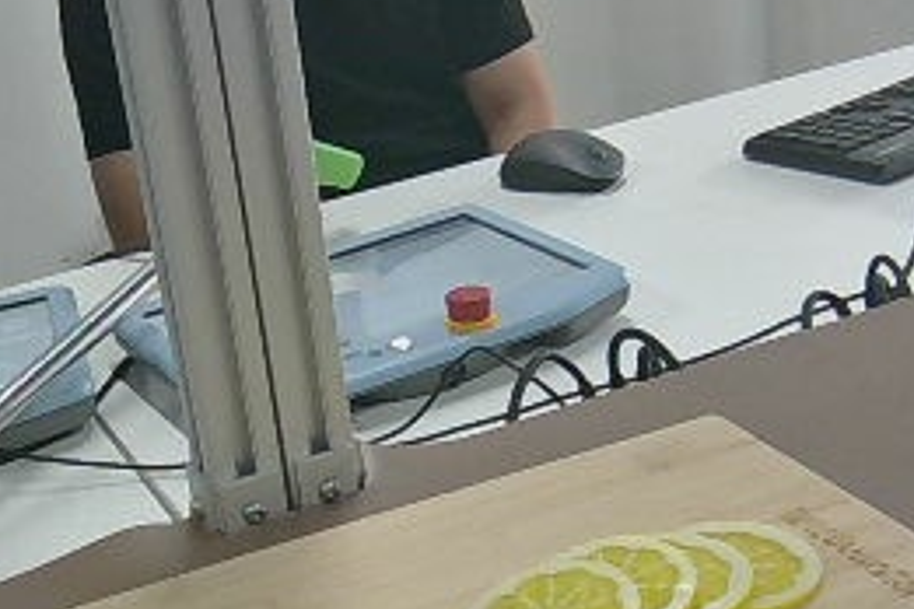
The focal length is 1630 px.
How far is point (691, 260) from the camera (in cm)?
113.5
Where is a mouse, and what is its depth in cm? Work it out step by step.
Pixel: (562, 159)
Edge pixels: (502, 159), (625, 159)
Size in pixels = 625 - 502 = 123 px
Actual size: about 9.9 cm
Distance = focal length * actual size / size in pixels = 1630 * 9.9 / 123 = 131.2 cm
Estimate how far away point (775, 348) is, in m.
0.74
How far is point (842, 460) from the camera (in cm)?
64.0
